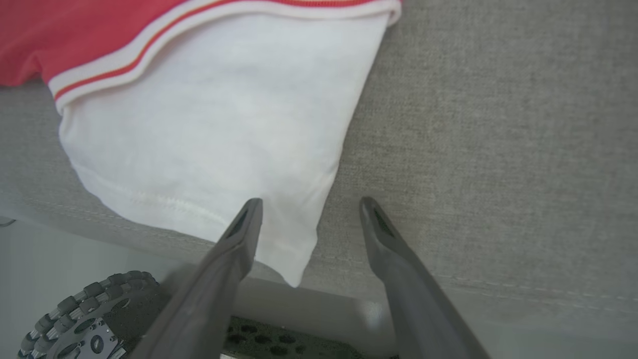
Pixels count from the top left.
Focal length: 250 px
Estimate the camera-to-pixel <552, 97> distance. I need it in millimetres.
81
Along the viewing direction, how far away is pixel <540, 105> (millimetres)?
82
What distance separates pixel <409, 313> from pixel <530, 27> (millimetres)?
102
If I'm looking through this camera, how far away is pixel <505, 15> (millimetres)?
82
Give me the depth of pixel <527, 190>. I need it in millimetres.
91
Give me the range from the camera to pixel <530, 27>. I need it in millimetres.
80
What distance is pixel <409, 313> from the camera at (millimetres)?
66
